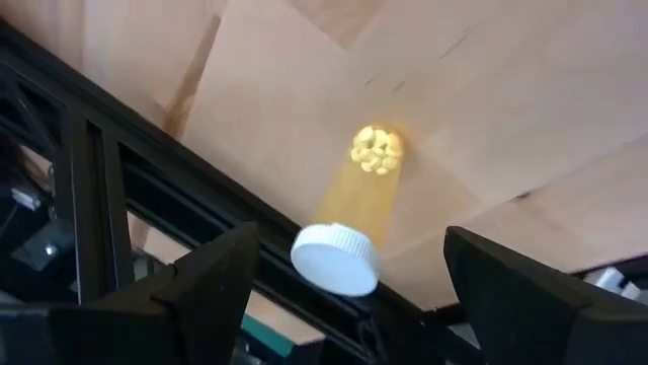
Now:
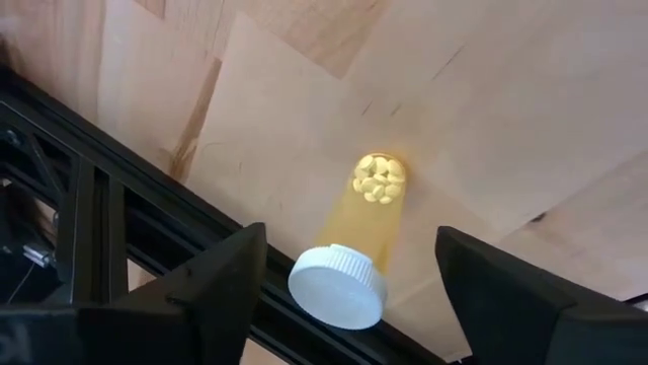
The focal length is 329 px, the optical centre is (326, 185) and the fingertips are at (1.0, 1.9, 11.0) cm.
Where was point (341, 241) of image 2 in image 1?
[340, 216]
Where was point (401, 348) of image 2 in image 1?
[385, 298]
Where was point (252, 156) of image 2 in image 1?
[250, 117]
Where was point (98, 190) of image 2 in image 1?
[91, 145]
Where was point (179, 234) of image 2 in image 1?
[176, 190]
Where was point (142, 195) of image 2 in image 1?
[137, 151]
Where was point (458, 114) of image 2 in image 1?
[460, 95]
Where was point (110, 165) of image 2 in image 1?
[102, 119]
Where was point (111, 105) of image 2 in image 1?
[99, 55]
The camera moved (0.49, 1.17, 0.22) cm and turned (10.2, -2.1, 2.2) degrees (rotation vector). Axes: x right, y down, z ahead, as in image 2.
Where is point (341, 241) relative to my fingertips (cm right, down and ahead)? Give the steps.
Same point in image 1: (340, 216)
Lens distortion: small
Corrected for the turn = (340, 216) rotated by (-10.2, 2.1, -2.2) degrees = (355, 276)
Shift in y = 276 - 241 = 35 px
Pixels from centre = 276 - 185 = 91 px
Depth = (focal length × move down - pixels from centre × move ahead) / shift = (329 × 1.17 - 91 × 0.22) / 35 = (384.93 - 20.02) / 35 = 364.91 / 35 = 10.4 cm
Right of the camera = (x - centre x) × depth / focal length = (341 - 326) × 10.4 / 329 = 0.5 cm
Down from the camera = (y - centre y) × depth / focal length = (241 - 185) × 10.4 / 329 = 1.8 cm
From the fingertips = (right, down, depth) - fingertips = (0.5, 1.8, 10.4) - (1.0, 1.9, 11.0) = (-0.5, -0.1, -0.6) cm
Between the fingers? yes
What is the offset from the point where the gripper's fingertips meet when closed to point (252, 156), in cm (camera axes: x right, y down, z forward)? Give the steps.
Same point in image 1: (250, 117)
Lens distortion: small
Corrected for the turn = (250, 117) rotated by (-10.2, 2.1, -2.2) degrees = (263, 179)
Shift in y = 179 - 156 = 23 px
Pixels from centre = 179 - 185 = -6 px
Depth = (focal length × move down - pixels from centre × move ahead) / shift = (329 × 1.17 - (-6) × 0.22) / 23 = (384.93 - (-1.32)) / 23 = 386.25 / 23 = 16.8 cm
Right of the camera = (x - centre x) × depth / focal length = (252 - 326) × 16.8 / 329 = -3.8 cm
Down from the camera = (y - centre y) × depth / focal length = (156 - 185) × 16.8 / 329 = -1.5 cm
From the fingertips = (right, down, depth) - fingertips = (-3.8, -1.5, 16.8) - (1.0, 1.9, 11.0) = (-4.8, -3.4, 5.8) cm
Between the fingers? no
